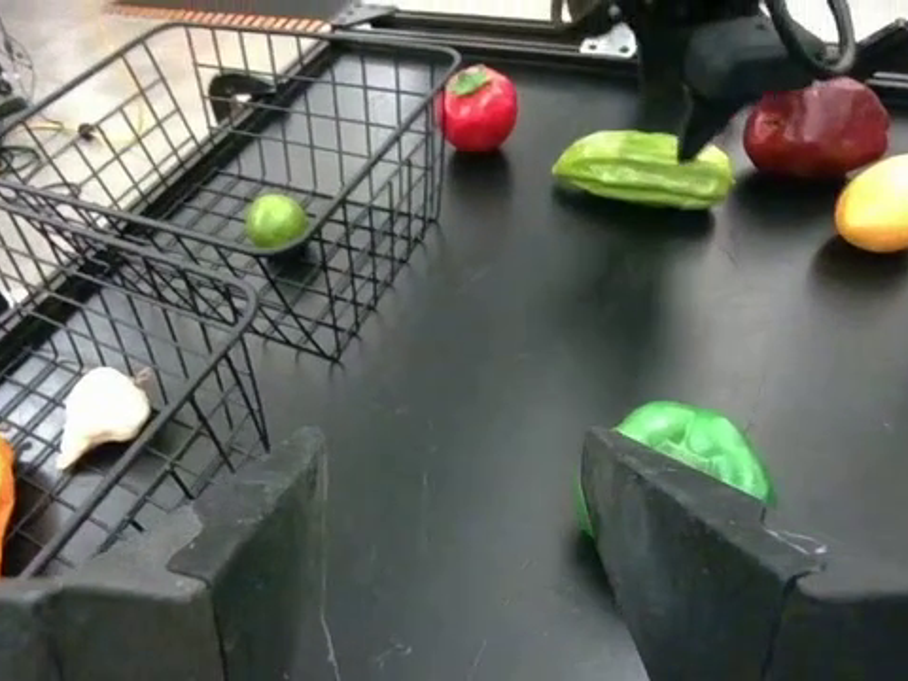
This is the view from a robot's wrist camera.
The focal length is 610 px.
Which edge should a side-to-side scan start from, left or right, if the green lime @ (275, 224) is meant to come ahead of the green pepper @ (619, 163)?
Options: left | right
left
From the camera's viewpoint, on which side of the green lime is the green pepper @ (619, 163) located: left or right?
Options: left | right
right
